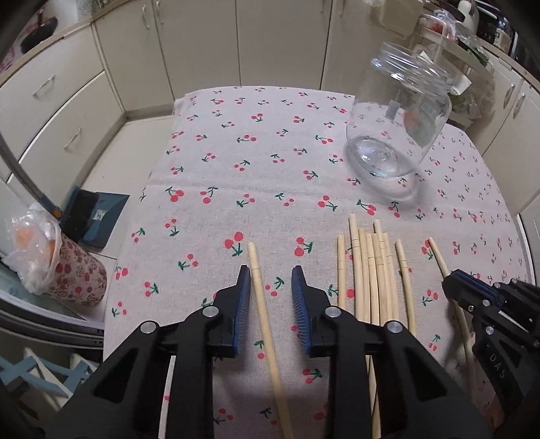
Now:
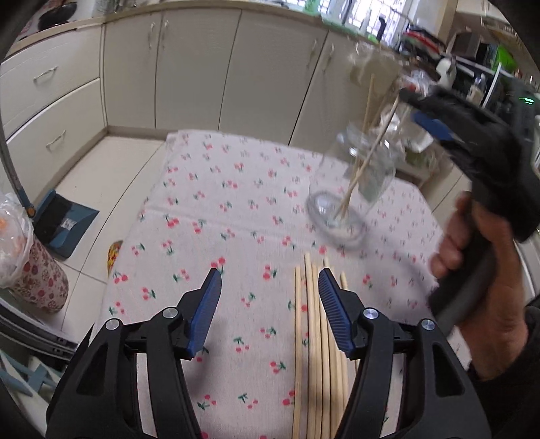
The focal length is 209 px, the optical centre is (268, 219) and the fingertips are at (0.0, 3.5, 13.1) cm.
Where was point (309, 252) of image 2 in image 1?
[355, 213]
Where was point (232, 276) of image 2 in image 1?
[252, 256]
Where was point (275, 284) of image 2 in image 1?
[312, 262]
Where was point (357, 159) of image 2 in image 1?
[400, 92]
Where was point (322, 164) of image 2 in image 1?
[357, 106]
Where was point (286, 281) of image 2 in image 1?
[326, 257]
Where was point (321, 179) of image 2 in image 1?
[360, 121]
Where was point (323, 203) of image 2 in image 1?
[366, 149]
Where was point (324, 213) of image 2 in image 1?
[368, 161]
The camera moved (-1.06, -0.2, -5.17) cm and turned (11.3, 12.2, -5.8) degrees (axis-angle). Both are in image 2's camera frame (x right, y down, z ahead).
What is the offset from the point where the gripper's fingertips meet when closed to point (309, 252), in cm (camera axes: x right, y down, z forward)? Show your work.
In image 1: (355, 213)
Lens distortion: small
Corrected for the turn = (355, 213) rotated by (-11.3, -12.2, 5.8) degrees = (305, 260)
Disparity in y = 260 - 252 = 8 px, too small to triangulate
Depth by eye ≈ 21.6 cm
Right of the camera ≈ 4.4 cm
Down from the camera ≈ 3.4 cm
Offset = (right, down, depth) - fingertips = (4.4, 3.4, 21.6) - (0.0, 3.5, 13.1) = (4.4, -0.1, 8.5) cm
Between the fingers? no
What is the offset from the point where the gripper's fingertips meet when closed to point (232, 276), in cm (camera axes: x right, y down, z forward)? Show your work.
In image 1: (252, 256)
Lens distortion: small
Corrected for the turn = (252, 256) rotated by (-11.3, -12.2, 5.8) degrees = (197, 299)
Disparity in x = 197 - 232 = -35 px
Pixels from centre = 197 - 268 = -71 px
Depth = (focal length · move right - pixels from centre · move ahead) / disparity = (209 · (-1.06) - (-71) · (-5.17)) / (-35) = (-221.54 - 367.07) / (-35) = -588.61 / (-35) = 16.8 cm
Right of the camera ≈ -3.1 cm
Down from the camera ≈ 4.8 cm
Offset = (right, down, depth) - fingertips = (-3.1, 4.8, 16.8) - (0.0, 3.5, 13.1) = (-3.1, 1.3, 3.7) cm
Between the fingers? no
